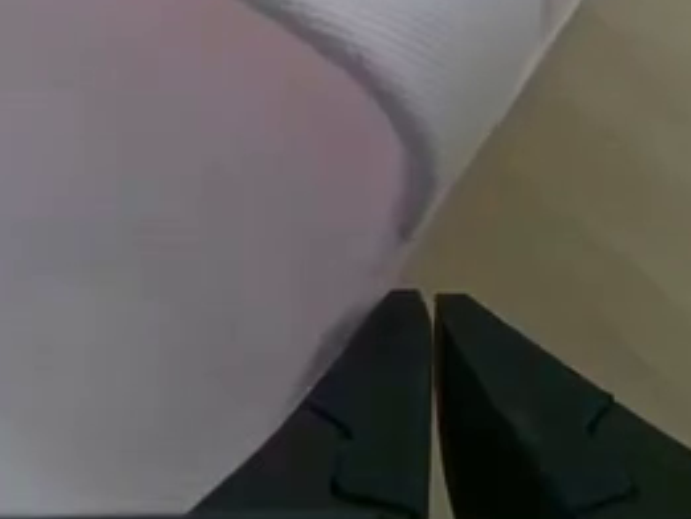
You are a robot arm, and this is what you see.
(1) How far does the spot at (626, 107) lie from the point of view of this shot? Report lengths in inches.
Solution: The camera is 4.9 inches from the spot at (626, 107).
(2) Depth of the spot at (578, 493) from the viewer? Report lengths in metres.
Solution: It's 0.062 metres away.
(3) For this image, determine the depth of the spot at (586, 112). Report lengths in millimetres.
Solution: Roughly 125 millimetres from the viewpoint.
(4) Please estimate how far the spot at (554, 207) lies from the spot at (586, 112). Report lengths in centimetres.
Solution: They're about 1.5 centimetres apart.
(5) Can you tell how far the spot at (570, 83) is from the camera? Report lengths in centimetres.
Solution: The camera is 12.5 centimetres from the spot at (570, 83).
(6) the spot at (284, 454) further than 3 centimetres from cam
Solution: yes
